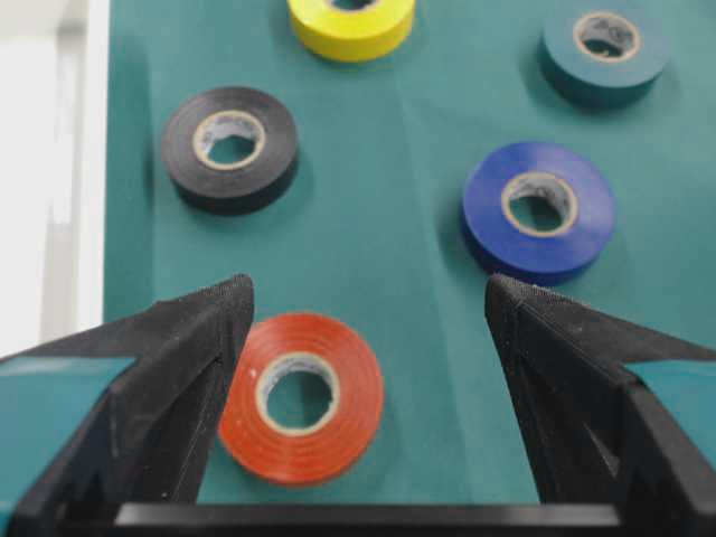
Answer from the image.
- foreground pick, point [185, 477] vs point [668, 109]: point [185, 477]
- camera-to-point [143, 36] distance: 425mm
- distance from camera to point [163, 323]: 125mm
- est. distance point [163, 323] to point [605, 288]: 278mm
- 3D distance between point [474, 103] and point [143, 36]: 200mm
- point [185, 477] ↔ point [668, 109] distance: 368mm
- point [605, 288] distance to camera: 353mm
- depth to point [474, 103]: 404mm
